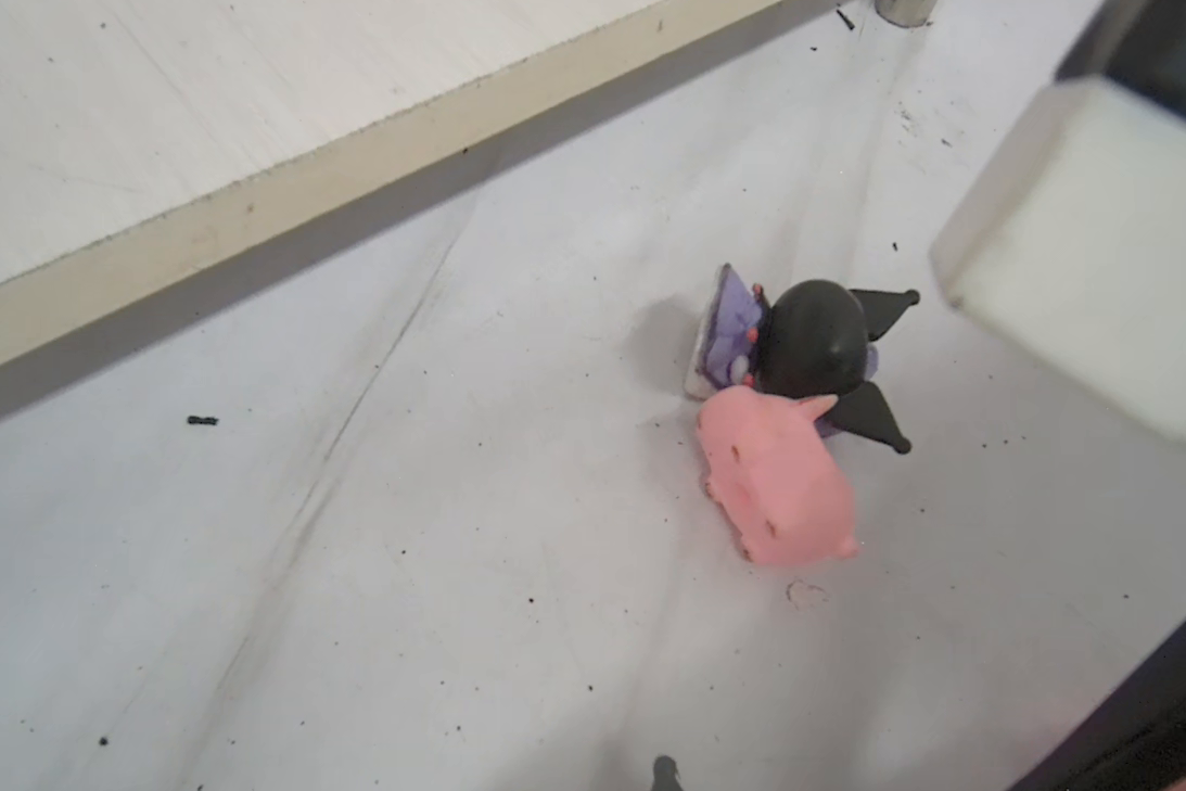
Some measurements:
Operator: Is the width of the pig @ (773, 480) too great for fingers that open to 1 cm?
[1] No [2] Yes
Robot: [2]
Operator: Which way should someone move the pig @ (773, 480) so it appears centred left-to-right in the photo, with the camera unchanged?
[1] right [2] left
Robot: [2]
